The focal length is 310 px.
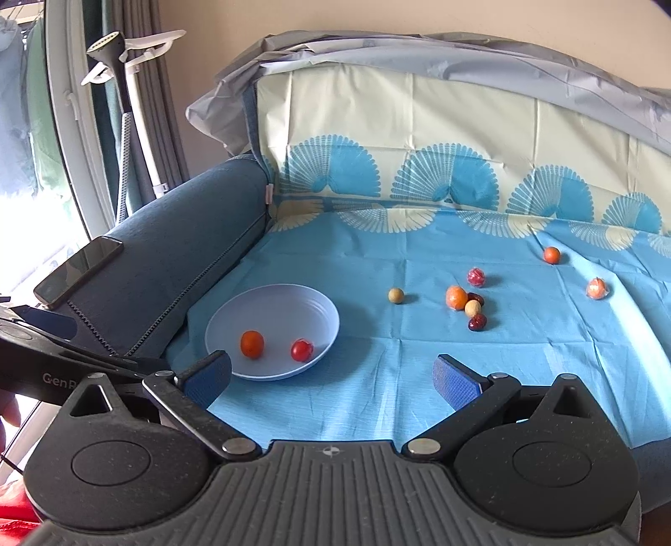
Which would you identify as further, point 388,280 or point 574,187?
point 574,187

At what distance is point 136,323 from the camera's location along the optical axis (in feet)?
1.263

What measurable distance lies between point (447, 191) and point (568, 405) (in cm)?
71.2

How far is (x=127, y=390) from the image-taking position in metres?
0.079

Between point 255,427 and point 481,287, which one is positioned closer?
point 255,427

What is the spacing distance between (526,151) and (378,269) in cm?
48.3

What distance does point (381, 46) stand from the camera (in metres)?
0.592

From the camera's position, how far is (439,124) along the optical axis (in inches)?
25.40

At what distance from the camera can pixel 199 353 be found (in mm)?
418

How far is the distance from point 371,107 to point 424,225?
31.2cm

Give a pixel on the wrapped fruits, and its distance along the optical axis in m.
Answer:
(477, 276), 0.497 m

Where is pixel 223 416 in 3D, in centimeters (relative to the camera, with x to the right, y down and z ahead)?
(-13.3, 16.3, 34.0)

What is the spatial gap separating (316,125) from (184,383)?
2.471ft

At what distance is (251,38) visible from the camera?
2.485ft

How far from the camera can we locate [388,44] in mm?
597

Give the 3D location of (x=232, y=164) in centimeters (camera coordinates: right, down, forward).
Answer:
(-26.3, -30.6, 75.3)

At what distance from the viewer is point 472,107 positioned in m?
0.607

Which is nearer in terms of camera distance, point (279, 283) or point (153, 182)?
point (279, 283)
